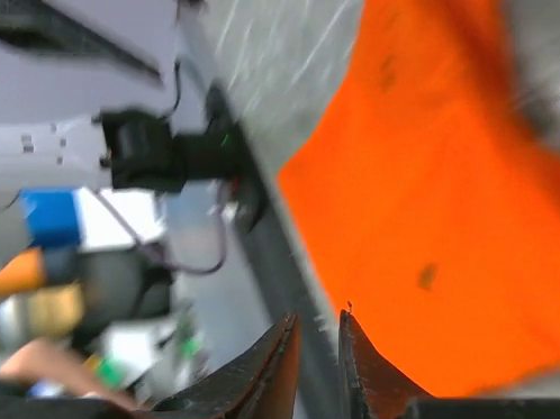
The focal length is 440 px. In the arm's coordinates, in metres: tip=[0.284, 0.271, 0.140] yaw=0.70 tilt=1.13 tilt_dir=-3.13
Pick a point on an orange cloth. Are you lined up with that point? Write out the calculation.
Orange cloth: pixel (490, 261)
Where the gripper would land if it went straight down: (520, 277)
Offset right in the image ≈ -0.015 m
Offset up in the image ≈ 0.005 m
Image right, in the arm's axes = (cos(yaw), sin(yaw)) = (cos(0.70), sin(0.70)) = (0.765, 0.644)
Image up, in the arm's axes = (-sin(yaw), cos(yaw)) = (-0.644, 0.765)
Move = offset right * image right + offset up * image up = -0.015 * (0.765, 0.644) + 0.005 * (-0.644, 0.765) = (-0.015, -0.006) m
Target = tip + move = (0.284, 0.271) + (-0.015, -0.006) = (0.269, 0.265) m
Length of the move = sqrt((-0.015)^2 + (-0.006)^2) = 0.016 m
Lined up (within 0.02 m)? 0.016 < 0.02, so yes
